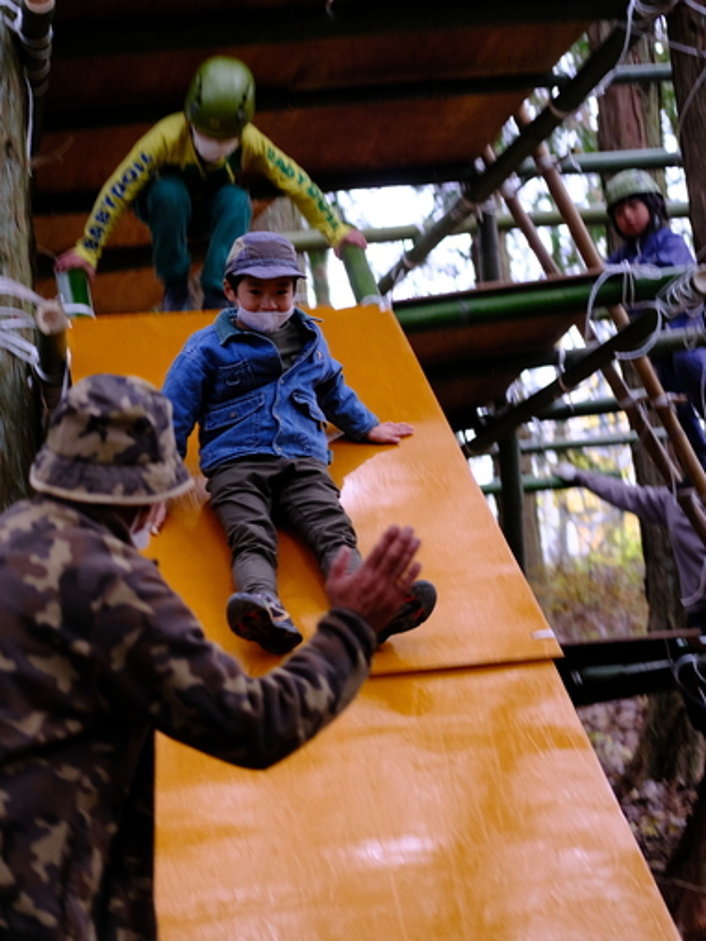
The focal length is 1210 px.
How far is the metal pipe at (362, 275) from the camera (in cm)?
500.0
